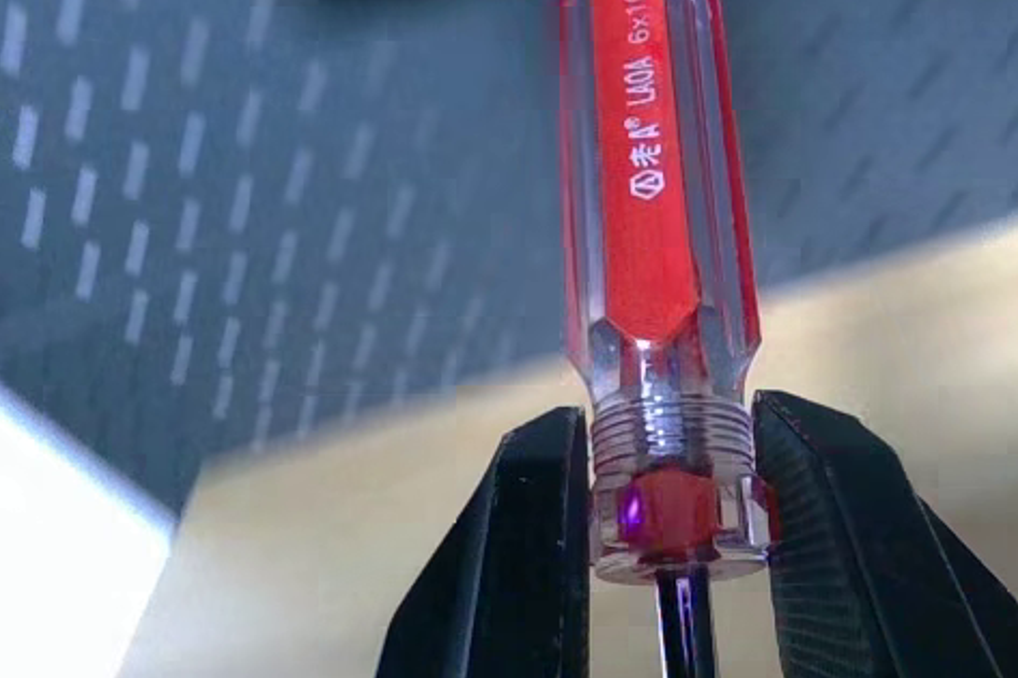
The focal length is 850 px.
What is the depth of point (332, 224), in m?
0.301
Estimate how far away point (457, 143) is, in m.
0.277
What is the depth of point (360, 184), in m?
0.288
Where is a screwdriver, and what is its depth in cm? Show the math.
Pixel: (663, 328)
Edges: (590, 396), (742, 384)
Size in pixels = √((742 − 590)² + (396 − 384)²) = 152 px
Actual size ≈ 1.8 cm
Depth = focal length × actual size ÷ size in pixels = 850 × 1.8 ÷ 152 = 10.1 cm
